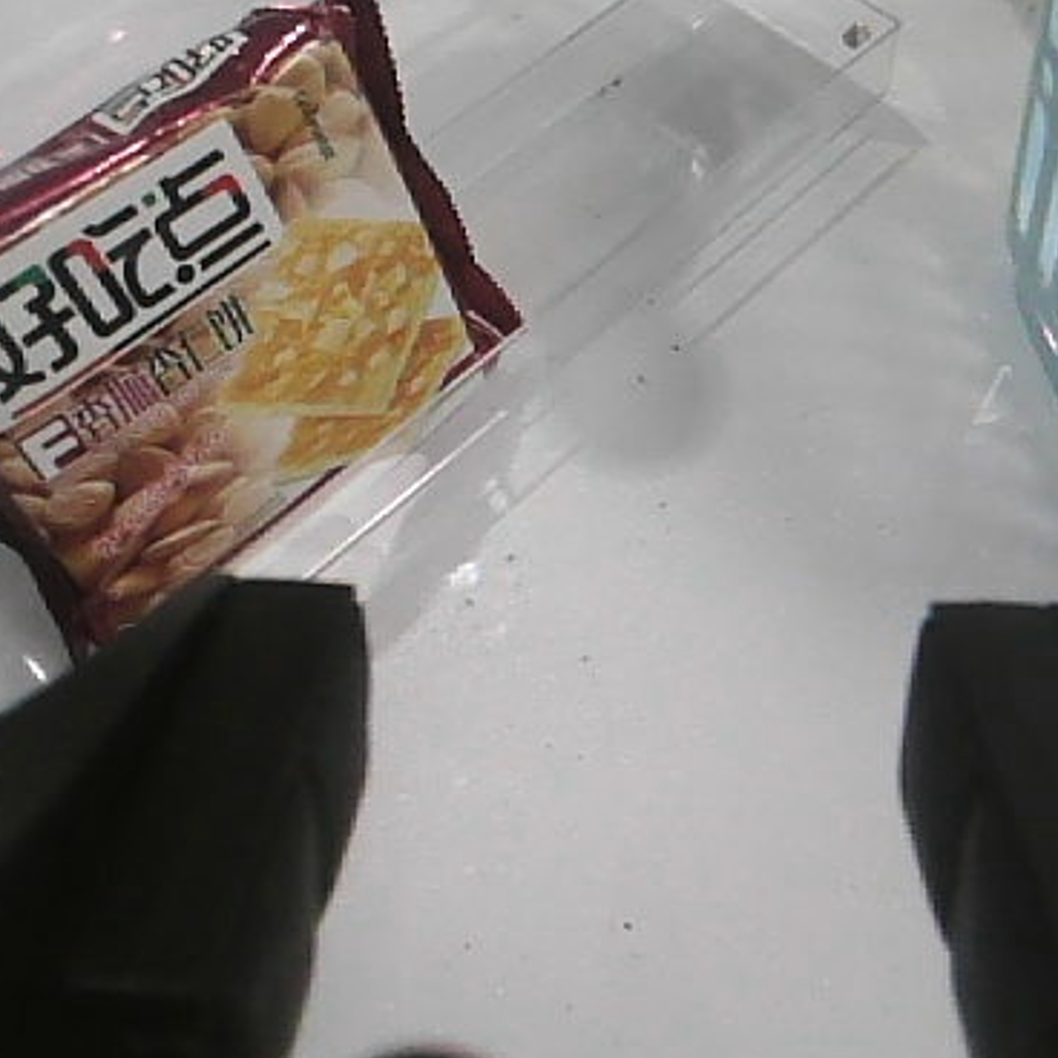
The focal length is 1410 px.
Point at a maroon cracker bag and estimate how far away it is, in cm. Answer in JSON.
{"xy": [159, 326], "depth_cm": 32.4}
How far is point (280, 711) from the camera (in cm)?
9.7
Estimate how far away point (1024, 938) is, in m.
0.082
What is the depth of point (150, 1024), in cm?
7.4
